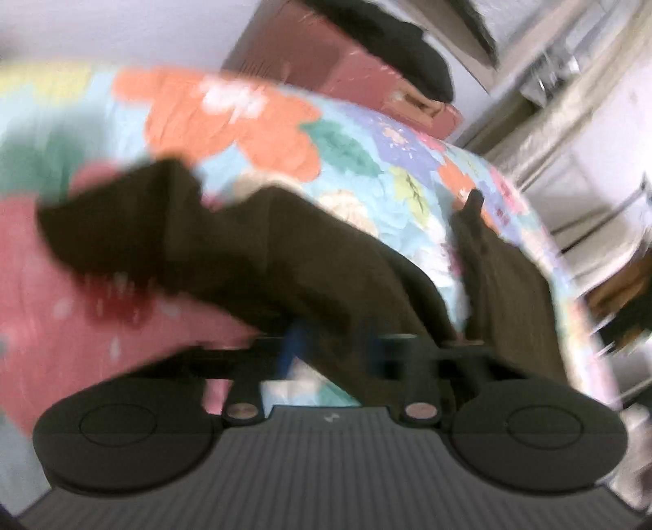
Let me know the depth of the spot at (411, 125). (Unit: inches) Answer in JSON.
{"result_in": 21.4}

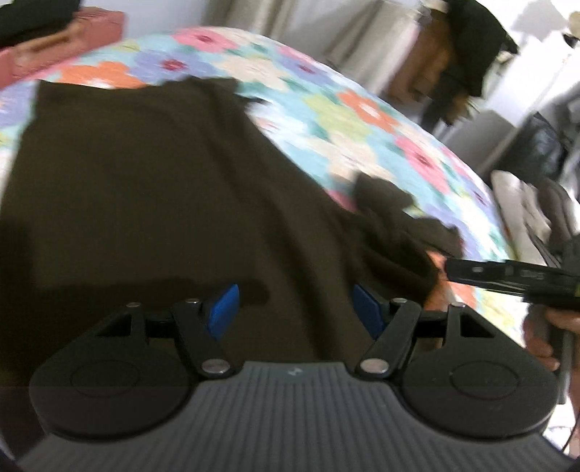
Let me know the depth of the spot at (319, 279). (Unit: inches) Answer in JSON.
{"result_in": 9.2}

